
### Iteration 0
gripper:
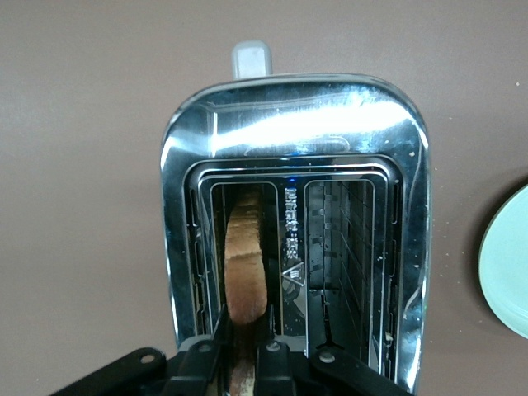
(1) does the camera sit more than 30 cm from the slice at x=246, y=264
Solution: No
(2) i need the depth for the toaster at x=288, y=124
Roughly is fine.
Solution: 16 cm
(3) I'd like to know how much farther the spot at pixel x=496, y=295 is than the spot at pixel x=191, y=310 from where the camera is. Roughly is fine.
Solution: 15 cm
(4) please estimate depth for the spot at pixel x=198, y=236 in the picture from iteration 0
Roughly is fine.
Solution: 18 cm

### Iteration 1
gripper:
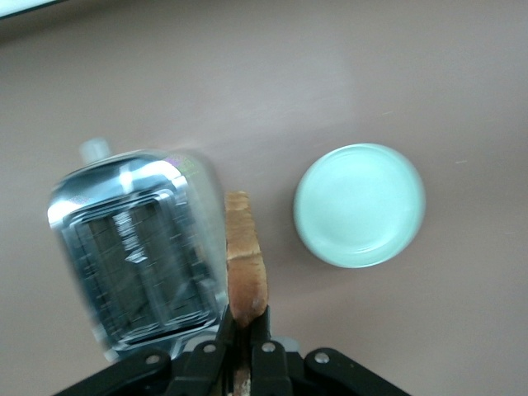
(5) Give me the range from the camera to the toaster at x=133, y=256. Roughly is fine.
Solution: 35 cm
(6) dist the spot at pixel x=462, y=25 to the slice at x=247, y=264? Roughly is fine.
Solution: 54 cm
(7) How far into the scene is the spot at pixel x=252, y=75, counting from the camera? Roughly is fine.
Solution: 49 cm

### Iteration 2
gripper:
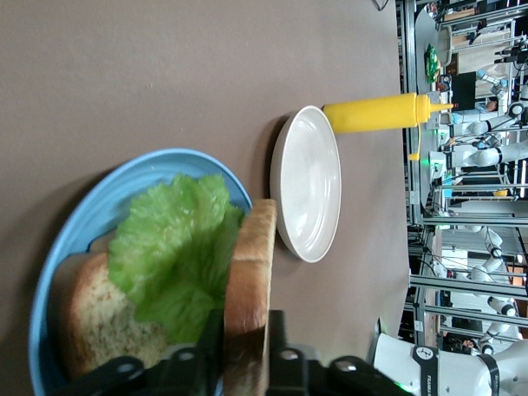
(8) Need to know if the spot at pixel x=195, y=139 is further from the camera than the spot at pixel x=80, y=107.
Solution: Yes
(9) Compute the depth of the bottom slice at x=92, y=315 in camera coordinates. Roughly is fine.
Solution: 18 cm
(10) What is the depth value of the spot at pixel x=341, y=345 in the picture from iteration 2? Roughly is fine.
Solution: 63 cm
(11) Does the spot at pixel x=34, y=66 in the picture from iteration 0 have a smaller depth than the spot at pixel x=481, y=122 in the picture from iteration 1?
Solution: Yes
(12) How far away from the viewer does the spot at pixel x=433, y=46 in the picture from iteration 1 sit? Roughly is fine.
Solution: 48 cm
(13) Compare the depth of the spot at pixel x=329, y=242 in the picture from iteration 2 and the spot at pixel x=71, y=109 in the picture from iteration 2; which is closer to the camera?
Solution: The spot at pixel x=71, y=109 in the picture from iteration 2
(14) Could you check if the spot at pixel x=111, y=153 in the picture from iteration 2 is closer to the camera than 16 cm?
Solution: No
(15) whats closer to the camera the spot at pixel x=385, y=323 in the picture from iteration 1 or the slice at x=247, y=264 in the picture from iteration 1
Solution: The slice at x=247, y=264 in the picture from iteration 1
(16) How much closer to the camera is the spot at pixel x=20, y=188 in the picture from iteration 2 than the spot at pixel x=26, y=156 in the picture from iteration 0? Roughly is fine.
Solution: 21 cm
